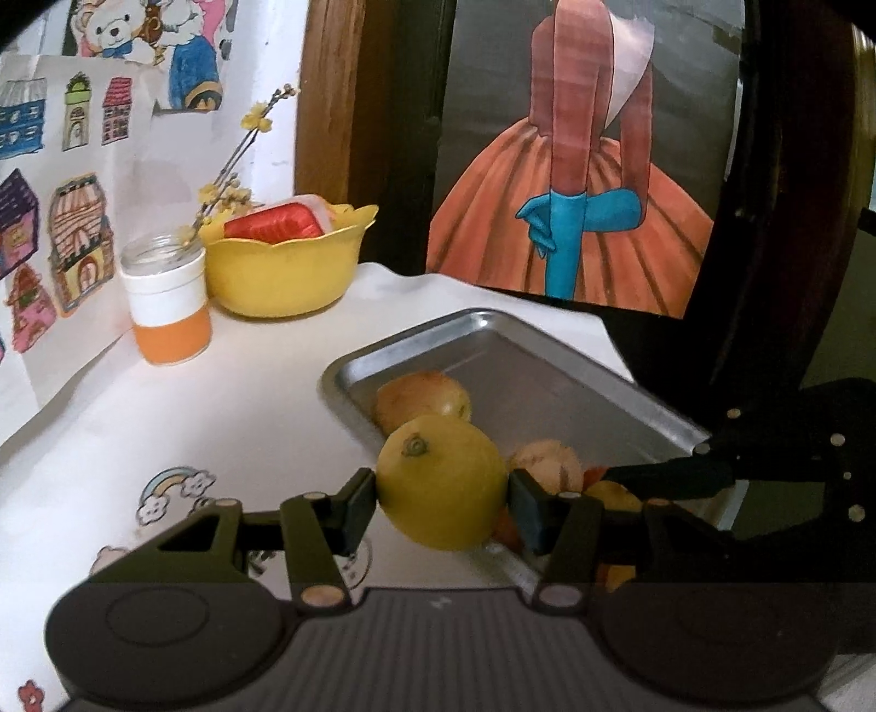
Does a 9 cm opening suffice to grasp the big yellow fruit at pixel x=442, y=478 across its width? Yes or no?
yes

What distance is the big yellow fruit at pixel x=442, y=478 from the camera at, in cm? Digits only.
14.2

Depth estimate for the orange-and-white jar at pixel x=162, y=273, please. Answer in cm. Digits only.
26.1

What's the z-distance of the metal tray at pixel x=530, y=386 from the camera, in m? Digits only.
0.331

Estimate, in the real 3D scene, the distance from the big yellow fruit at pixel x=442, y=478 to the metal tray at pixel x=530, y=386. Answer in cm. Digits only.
20.5

